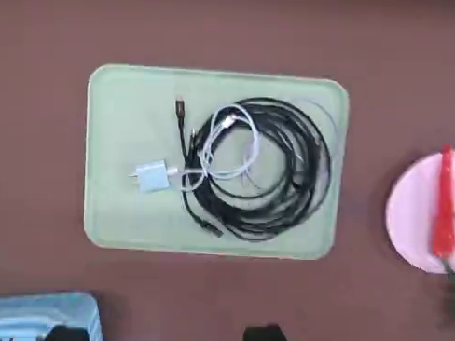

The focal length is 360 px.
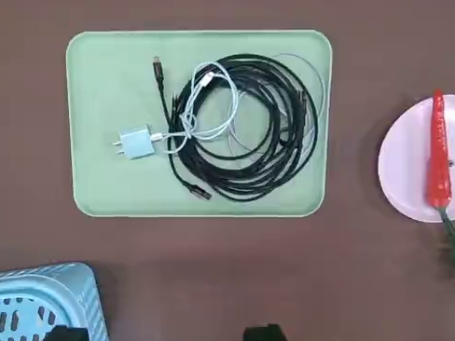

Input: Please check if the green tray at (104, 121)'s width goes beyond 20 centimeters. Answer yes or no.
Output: yes
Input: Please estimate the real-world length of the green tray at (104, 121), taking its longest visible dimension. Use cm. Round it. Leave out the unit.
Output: 38
